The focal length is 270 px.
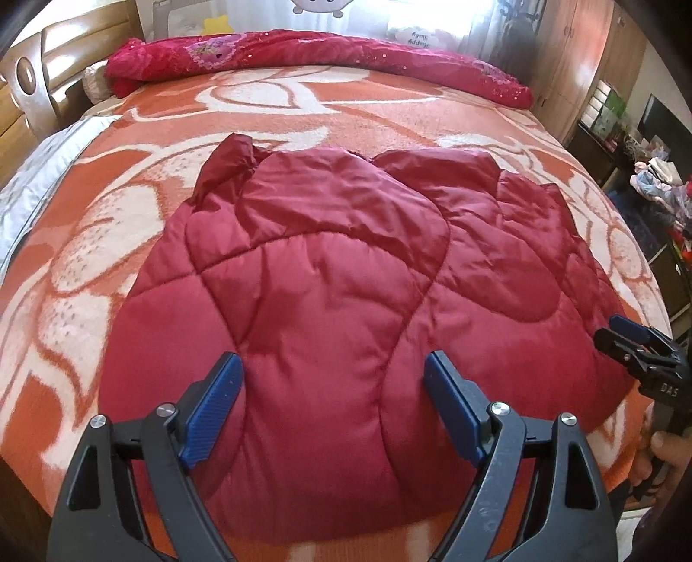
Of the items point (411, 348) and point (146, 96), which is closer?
point (411, 348)

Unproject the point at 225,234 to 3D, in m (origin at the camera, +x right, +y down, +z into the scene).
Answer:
(-0.068, -0.030, 0.157)

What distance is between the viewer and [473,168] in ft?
0.692

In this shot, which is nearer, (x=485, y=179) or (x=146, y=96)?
(x=485, y=179)

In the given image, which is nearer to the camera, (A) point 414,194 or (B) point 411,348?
(B) point 411,348

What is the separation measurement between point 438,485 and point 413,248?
0.433 feet

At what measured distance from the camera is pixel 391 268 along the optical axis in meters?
0.146

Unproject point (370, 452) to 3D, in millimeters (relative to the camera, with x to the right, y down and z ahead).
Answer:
(15, 68, 90)

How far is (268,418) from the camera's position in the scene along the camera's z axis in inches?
3.76

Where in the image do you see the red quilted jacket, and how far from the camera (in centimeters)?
[328,276], 13.8 centimeters

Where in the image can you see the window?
[432,18]

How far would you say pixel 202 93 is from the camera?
0.514m

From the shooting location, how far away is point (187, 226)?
0.522 feet

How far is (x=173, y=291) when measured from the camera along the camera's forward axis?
12.7 cm

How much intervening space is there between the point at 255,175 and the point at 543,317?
24.1 centimetres

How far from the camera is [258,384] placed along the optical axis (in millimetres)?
105

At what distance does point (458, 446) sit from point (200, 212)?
0.202 m

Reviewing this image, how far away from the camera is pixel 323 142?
38.5 cm

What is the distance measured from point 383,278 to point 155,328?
0.124 metres
